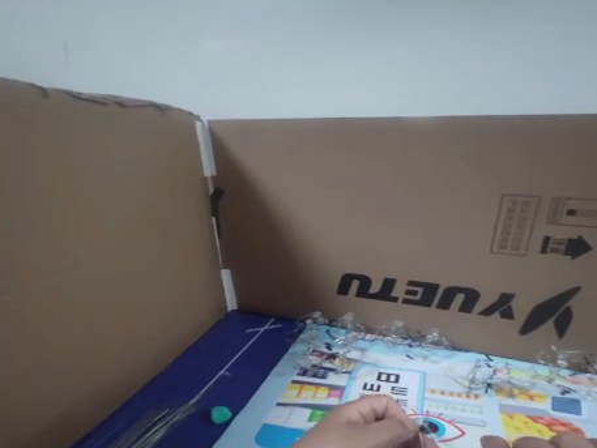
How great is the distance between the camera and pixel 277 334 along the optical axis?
27.50 inches

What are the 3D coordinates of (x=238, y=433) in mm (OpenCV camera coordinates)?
(-69, 315, 436)

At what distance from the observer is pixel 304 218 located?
66.9 cm

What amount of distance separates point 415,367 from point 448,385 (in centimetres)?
6.2

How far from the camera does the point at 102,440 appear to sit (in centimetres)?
43.5

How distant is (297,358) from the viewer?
1.911 ft

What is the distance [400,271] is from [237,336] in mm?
316

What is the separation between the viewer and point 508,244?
1.781 feet

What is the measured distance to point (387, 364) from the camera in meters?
0.57

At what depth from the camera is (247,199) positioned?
713mm

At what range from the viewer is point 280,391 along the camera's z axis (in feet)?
1.69

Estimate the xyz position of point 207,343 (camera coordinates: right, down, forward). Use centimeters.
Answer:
(-14.9, 26.5, 67.2)

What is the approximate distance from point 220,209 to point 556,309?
582 millimetres

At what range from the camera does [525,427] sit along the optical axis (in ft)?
1.38

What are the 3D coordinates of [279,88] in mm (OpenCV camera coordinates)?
(-42, -472, 1194)
